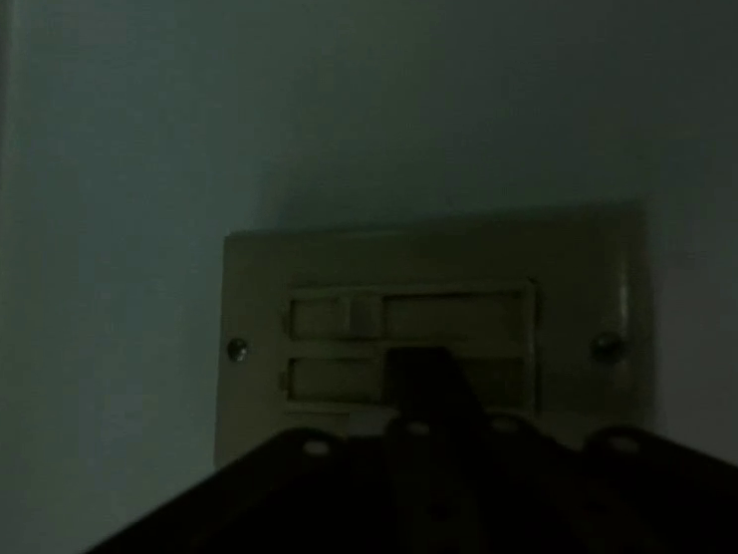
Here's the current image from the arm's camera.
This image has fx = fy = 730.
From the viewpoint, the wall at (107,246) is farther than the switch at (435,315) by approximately 9 cm.
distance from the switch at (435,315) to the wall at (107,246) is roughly 15 cm
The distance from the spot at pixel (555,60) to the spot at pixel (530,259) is 8 cm.
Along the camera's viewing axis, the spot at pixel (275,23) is 27 cm out.
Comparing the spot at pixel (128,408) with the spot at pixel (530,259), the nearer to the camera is the spot at pixel (530,259).
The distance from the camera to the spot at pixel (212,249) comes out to 26 cm.
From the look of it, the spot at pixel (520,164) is 23 cm from the camera.
